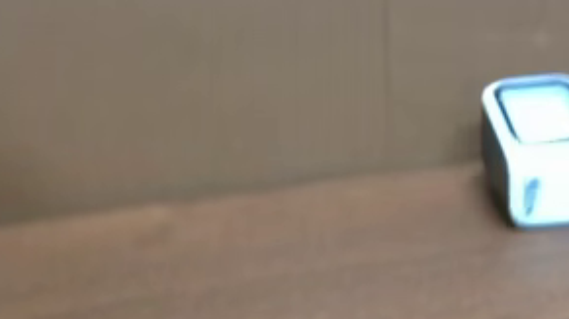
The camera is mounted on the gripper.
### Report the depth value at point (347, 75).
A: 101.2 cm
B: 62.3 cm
B

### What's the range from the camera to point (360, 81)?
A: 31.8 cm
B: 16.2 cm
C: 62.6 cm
C

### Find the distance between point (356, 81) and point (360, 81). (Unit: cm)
0.4 cm

